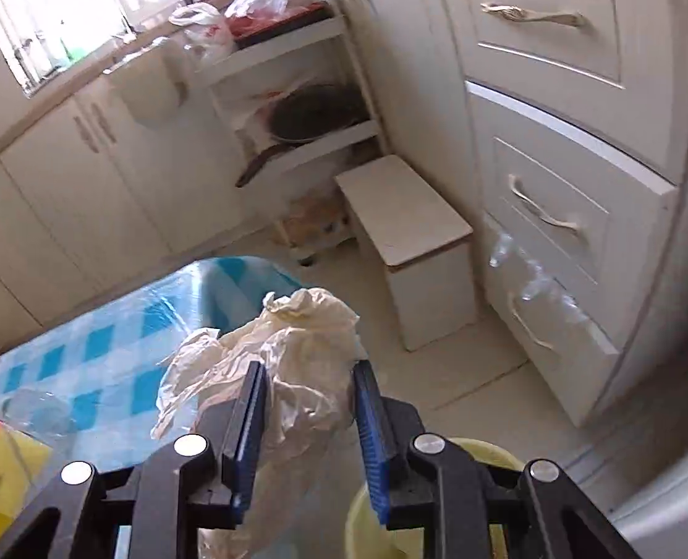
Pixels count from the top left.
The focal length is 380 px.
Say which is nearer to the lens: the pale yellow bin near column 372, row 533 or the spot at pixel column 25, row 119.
The pale yellow bin near column 372, row 533
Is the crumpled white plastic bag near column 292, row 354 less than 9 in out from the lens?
Yes
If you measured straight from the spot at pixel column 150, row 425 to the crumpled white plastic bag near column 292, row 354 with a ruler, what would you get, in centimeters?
29.6 cm
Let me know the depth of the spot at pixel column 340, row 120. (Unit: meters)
0.900 m
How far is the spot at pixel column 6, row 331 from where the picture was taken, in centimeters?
116.0 cm
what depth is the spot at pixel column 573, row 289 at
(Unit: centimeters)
41.2 cm
